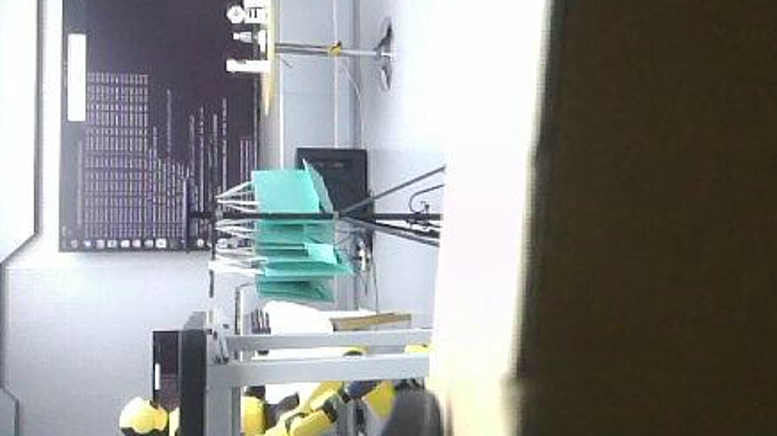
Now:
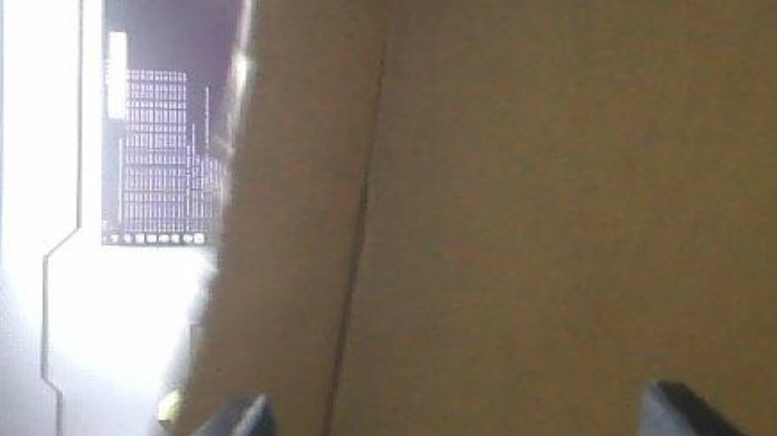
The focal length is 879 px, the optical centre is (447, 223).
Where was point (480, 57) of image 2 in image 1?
moved
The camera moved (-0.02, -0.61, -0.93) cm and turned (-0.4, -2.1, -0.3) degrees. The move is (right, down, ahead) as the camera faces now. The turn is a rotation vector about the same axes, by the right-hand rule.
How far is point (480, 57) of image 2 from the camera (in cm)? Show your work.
Match in image 1: it moved, so can't triangulate
Estimated depth ≈ 20.3 cm
